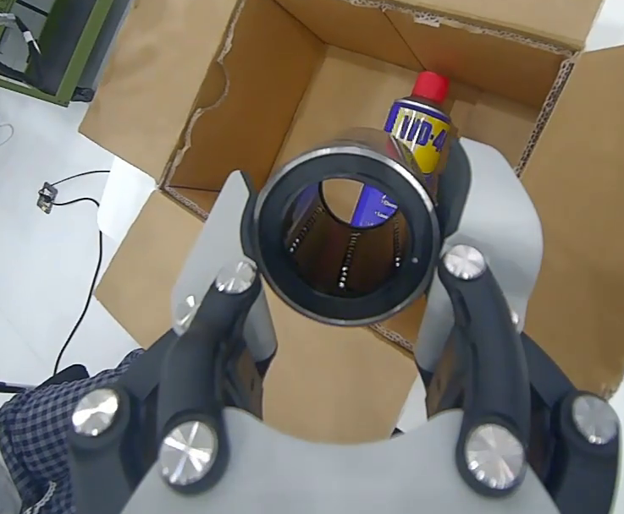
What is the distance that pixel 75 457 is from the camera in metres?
0.073

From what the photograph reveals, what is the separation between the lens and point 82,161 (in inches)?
67.32

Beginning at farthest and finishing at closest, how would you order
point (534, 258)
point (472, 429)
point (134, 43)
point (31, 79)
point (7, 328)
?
point (7, 328), point (31, 79), point (134, 43), point (534, 258), point (472, 429)

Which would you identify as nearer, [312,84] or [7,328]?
[312,84]

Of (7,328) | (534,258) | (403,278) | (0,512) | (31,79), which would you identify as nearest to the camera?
(534,258)

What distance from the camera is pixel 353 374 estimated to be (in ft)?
1.003

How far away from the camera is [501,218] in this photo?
3.46 inches

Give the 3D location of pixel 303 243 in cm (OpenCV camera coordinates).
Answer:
(-0.3, -0.4, 12.5)

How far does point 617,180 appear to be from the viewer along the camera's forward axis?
16.9cm

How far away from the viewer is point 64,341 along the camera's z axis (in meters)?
1.692

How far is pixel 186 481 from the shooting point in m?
0.061

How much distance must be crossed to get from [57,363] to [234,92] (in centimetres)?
166.4

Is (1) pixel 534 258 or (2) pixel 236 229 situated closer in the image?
(1) pixel 534 258

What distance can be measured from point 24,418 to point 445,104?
956 millimetres

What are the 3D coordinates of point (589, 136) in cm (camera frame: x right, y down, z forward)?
(15.1, -6.3, 19.4)

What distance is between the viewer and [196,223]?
0.386 metres

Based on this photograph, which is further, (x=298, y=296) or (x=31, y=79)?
(x=31, y=79)

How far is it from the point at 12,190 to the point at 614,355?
2346 millimetres

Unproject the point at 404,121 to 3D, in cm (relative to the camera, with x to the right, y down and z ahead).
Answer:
(7.8, -11.7, 33.3)

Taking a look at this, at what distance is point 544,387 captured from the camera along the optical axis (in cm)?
7.9

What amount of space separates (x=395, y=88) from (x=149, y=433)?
0.438 metres

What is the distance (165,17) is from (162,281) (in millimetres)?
264

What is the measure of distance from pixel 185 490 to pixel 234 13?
40.6 cm
